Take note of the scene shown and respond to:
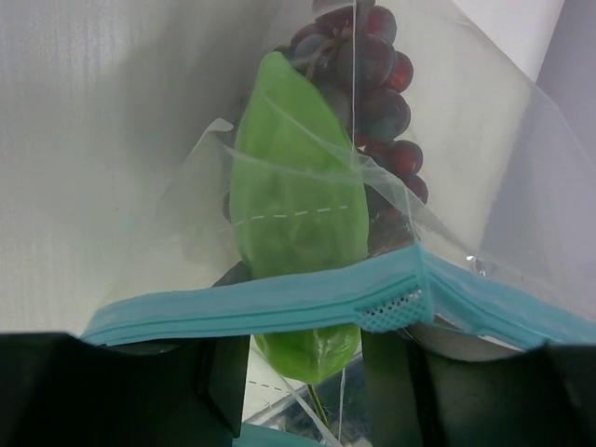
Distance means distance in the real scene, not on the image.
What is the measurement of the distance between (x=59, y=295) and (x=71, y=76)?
0.090 metres

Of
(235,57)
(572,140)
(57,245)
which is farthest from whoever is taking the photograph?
(572,140)

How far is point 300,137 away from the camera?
12.2 centimetres

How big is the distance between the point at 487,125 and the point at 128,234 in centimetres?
38.6

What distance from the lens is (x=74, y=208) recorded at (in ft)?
0.480

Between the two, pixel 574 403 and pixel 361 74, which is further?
pixel 361 74

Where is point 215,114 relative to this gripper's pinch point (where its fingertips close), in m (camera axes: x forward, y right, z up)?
(0.024, -0.043, 0.072)

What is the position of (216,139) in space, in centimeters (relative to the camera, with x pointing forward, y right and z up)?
(17.9, -4.2, 4.2)

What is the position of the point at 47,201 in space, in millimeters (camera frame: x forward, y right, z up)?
(139, -99, 9)

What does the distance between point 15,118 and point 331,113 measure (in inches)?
4.27

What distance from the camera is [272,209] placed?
12.0 cm

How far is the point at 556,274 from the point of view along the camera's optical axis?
0.485 m

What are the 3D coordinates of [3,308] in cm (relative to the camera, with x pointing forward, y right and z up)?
(14.2, -11.9, -3.3)

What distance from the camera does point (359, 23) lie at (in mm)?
160

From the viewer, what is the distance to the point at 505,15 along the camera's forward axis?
33.6 cm

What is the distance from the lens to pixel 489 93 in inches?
14.83

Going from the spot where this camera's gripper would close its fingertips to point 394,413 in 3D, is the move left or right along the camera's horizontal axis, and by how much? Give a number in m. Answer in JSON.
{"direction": "right", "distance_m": 0.020}

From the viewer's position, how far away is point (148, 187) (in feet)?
0.540

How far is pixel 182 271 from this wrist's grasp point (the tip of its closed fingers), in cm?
7.9

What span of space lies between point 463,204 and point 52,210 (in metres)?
0.404

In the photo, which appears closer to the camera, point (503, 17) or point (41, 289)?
point (41, 289)

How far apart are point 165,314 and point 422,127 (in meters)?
0.284

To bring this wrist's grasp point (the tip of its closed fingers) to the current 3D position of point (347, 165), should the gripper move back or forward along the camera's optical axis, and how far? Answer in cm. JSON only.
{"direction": "back", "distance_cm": 2.8}

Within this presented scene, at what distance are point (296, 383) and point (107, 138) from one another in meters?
0.256

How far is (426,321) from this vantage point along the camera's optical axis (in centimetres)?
8.2

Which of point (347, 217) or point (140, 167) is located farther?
point (140, 167)

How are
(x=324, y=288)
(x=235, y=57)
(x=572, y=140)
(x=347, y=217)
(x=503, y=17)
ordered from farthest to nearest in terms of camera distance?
(x=572, y=140) → (x=503, y=17) → (x=235, y=57) → (x=347, y=217) → (x=324, y=288)
